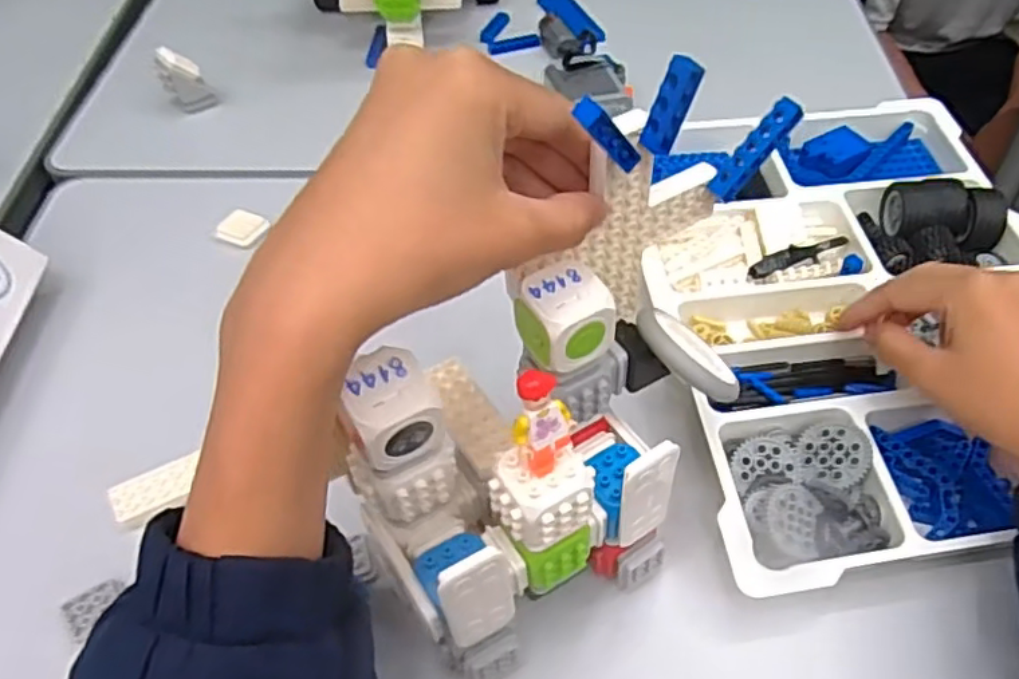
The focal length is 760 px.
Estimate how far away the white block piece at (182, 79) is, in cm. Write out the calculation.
Edges: (160, 46), (203, 110)
True size ≈ 6.0 cm
Size in pixels = √((203 − 160)² + (110 − 46)²) = 77 px
Distance from the camera = focal length × true size / size in pixels = 760 × 6.0 / 77 = 59.2 cm
